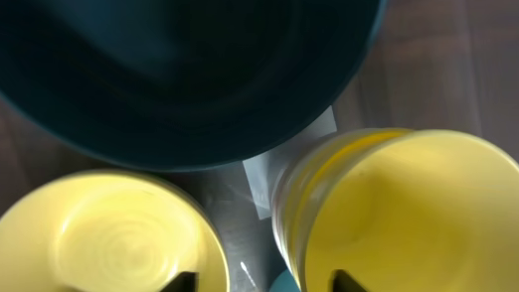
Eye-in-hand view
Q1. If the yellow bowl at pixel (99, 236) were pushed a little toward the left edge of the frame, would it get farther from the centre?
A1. yes

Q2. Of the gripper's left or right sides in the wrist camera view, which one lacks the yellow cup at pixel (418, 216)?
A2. left

